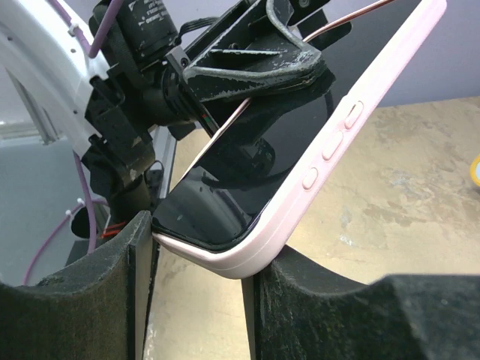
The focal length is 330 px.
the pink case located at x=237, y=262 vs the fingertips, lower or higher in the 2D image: Lower.
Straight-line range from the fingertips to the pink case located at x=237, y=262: 5.8cm.
